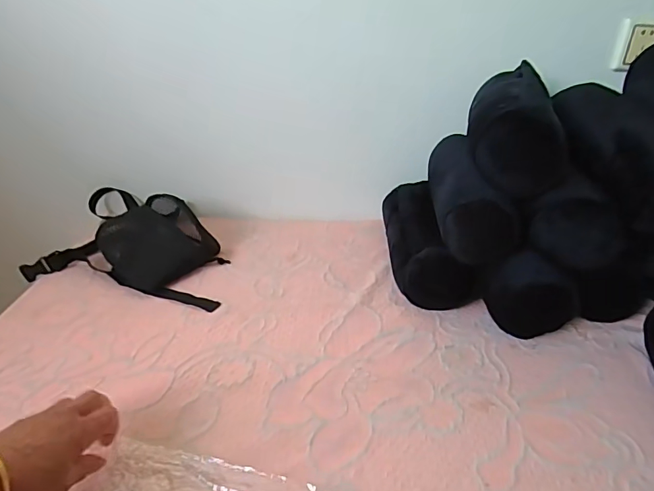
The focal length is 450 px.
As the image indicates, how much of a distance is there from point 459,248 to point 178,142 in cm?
80.6

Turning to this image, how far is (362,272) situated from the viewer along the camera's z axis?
2.493 feet

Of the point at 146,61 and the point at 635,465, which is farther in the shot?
the point at 146,61

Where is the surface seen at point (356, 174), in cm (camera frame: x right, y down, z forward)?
(7.7, -18.4, 116.4)

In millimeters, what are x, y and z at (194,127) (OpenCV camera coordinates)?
(-326, -291, 1128)

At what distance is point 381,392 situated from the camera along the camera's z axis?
0.534 metres

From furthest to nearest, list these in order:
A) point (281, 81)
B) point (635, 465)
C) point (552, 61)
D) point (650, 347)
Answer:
point (281, 81) > point (552, 61) > point (650, 347) > point (635, 465)

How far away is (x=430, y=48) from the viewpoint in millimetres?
1010

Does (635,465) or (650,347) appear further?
(650,347)

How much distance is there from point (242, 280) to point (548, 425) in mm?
483

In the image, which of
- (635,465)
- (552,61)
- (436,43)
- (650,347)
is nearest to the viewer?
(635,465)

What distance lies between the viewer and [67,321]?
644 millimetres

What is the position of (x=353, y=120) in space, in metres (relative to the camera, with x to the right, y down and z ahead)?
(0.068, -0.315, 1.131)

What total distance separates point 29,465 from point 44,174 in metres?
0.883

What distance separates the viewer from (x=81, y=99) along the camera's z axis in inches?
41.09

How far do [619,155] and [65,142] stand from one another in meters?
1.105

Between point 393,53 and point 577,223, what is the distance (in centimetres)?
67.5

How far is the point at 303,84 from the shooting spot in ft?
3.649

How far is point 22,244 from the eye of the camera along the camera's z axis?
3.527 feet

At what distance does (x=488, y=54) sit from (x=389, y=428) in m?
0.824

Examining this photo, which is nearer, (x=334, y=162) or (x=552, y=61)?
(x=552, y=61)

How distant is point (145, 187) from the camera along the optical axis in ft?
3.761

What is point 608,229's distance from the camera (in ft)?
1.791
